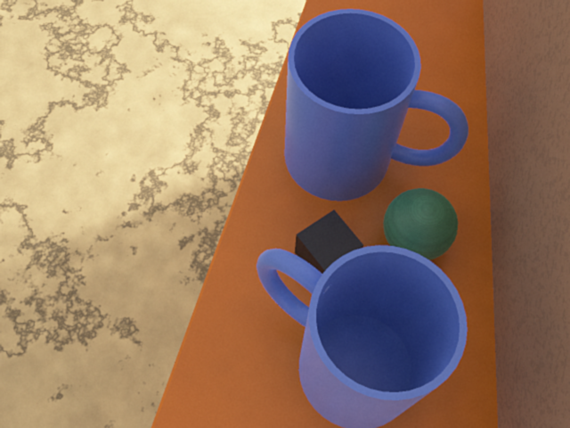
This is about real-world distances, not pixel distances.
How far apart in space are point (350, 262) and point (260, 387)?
110mm

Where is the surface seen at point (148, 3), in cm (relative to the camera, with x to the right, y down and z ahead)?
(-35.3, -54.4, 157.2)

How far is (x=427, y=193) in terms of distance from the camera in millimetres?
344

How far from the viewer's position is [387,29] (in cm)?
33.1

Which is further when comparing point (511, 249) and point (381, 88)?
point (381, 88)

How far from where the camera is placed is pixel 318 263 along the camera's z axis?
1.115 ft

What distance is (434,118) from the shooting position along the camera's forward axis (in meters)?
0.416

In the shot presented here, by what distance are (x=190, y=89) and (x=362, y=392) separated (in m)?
1.298

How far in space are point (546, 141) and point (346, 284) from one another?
0.124 m

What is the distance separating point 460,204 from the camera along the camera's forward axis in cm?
38.7

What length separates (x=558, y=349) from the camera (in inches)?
10.44

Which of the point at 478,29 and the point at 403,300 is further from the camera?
the point at 478,29

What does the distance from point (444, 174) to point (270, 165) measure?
0.114 m

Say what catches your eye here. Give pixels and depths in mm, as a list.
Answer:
- mug (356, 78): 377 mm

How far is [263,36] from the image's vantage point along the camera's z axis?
1.532m

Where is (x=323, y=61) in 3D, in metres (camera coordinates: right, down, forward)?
(0.023, -0.090, 0.362)

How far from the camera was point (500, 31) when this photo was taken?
40.9 cm

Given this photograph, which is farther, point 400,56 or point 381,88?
point 381,88
